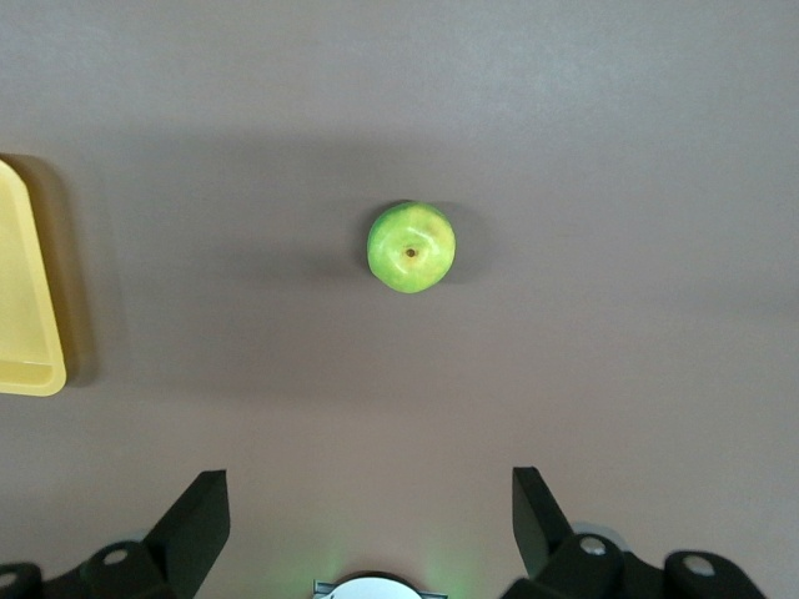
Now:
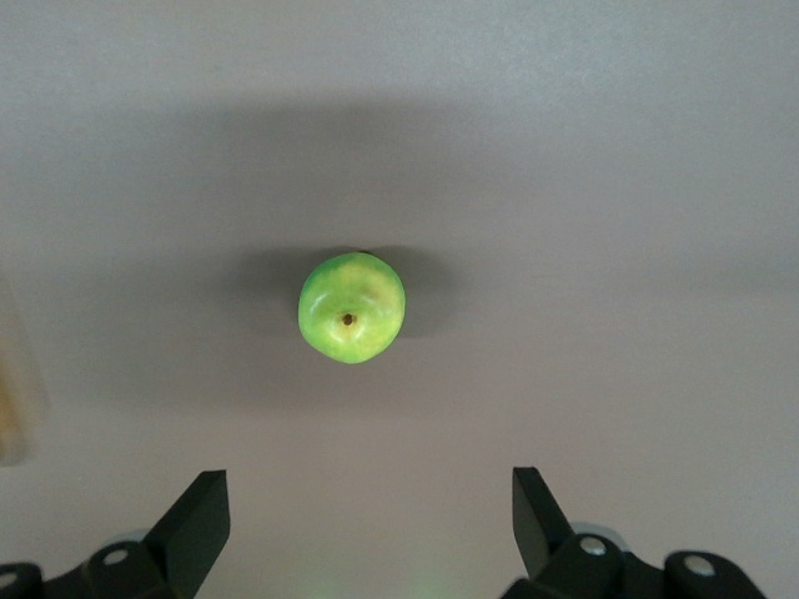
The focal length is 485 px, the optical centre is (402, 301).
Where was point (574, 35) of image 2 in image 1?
[608, 35]
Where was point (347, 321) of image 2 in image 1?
[410, 254]
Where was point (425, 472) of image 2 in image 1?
[452, 409]
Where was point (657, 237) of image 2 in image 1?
[663, 206]
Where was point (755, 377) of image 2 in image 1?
[739, 334]
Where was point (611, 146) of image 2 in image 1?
[631, 127]
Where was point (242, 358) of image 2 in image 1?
[305, 294]
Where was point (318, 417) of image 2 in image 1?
[364, 352]
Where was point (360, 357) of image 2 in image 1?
[418, 286]
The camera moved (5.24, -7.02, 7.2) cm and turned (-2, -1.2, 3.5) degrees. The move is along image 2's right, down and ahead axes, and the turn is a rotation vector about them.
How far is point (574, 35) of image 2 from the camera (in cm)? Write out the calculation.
In image 1: (608, 35)
Lens distortion: small
Without the rotation = (608, 35) rotated by (2, 1.2, -3.5) degrees = (607, -3)
Shift in y = -3 - 35 = -38 px
Pixels from centre = -3 - 301 = -304 px
Depth = (focal length × move down - pixels from centre × move ahead) / shift = (485 × (-7.02) - (-304) × 7.2) / (-38) = (-3404.7 - (-2188.8)) / (-38) = -1215.9 / (-38) = 32.0 cm
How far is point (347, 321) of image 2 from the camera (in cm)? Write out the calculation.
In image 1: (410, 254)
Lens distortion: small
Without the rotation = (410, 254) rotated by (2, 1.2, -3.5) degrees = (417, 236)
Shift in y = 236 - 321 = -85 px
Pixels from centre = 236 - 301 = -65 px
Depth = (focal length × move down - pixels from centre × move ahead) / shift = (485 × (-7.02) - (-65) × 7.2) / (-85) = (-3404.7 - (-468)) / (-85) = -2936.7 / (-85) = 34.5 cm
